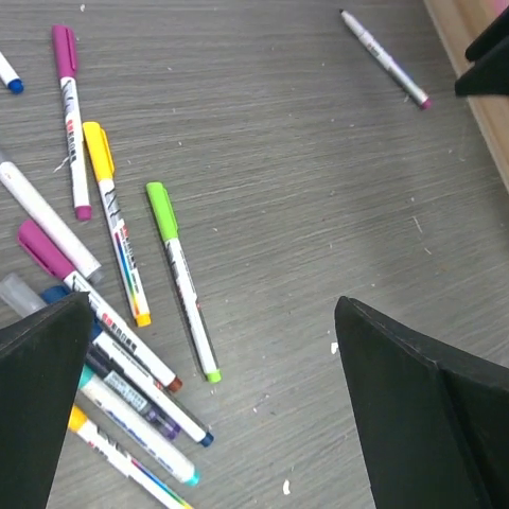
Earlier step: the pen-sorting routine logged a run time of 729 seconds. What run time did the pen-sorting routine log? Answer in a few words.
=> 729 seconds
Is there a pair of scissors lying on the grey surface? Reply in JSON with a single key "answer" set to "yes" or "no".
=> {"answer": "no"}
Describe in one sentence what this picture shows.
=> Several colourful markers lie scattered and piled on a grey wood-grain surface, with dark gripper fingers reaching in from the lower edges.
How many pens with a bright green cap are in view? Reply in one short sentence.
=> There is one pen with a bright green cap.
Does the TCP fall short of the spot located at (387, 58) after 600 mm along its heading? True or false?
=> false
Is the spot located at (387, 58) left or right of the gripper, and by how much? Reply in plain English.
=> In the left-right direction, the spot located at (387, 58) is displaced from the claw by 171 mm to the right.
